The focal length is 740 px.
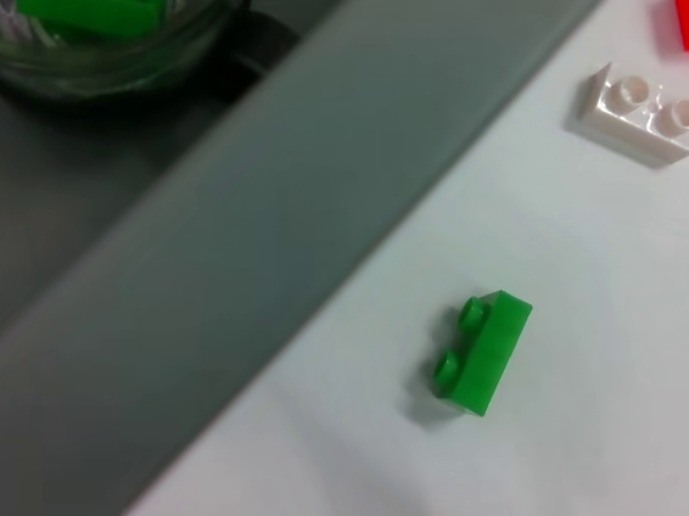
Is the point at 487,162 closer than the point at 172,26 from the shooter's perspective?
No

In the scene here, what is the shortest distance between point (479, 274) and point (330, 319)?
4.3 cm

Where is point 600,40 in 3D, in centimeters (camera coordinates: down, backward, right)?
(-6.4, -22.1, 7.5)

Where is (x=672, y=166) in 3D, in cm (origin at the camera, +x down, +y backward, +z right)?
(-2.7, -21.8, 9.5)

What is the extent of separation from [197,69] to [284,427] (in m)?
0.091

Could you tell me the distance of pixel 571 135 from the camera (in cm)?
21.5

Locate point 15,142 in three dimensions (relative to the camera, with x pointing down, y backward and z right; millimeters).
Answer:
(-29, -189, -83)

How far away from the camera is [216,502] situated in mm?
186

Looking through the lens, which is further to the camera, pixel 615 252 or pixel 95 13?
pixel 615 252

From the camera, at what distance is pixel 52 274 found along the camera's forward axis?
0.185m

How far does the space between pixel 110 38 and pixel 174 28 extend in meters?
0.040

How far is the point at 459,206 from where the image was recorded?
0.680 ft

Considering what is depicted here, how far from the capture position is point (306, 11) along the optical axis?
20.5 centimetres

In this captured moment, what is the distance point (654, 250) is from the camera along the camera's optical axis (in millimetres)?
213

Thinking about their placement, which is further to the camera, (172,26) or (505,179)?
(505,179)

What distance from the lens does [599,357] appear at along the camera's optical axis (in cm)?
20.6

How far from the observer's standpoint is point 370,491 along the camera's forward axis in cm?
19.2

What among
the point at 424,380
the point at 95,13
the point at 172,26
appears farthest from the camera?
the point at 424,380

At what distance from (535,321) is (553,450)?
35 millimetres

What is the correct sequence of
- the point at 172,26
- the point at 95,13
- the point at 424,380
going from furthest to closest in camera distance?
1. the point at 424,380
2. the point at 95,13
3. the point at 172,26

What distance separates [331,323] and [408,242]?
0.031 m

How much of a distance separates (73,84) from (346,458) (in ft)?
0.364

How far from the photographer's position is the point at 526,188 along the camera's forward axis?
211 mm
